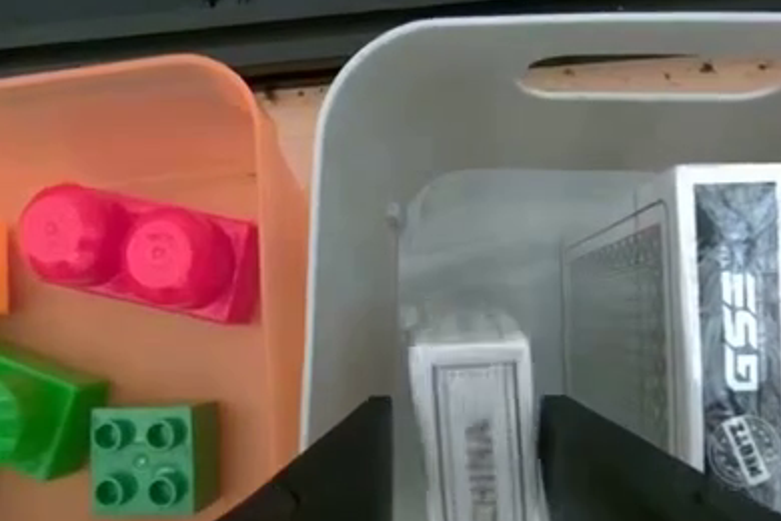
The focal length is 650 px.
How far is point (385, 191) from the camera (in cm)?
17.1
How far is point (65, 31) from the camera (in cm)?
20.2
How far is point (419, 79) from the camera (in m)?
0.136
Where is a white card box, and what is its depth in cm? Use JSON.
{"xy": [465, 449], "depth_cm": 10.4}
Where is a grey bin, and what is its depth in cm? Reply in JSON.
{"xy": [363, 187], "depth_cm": 15.2}
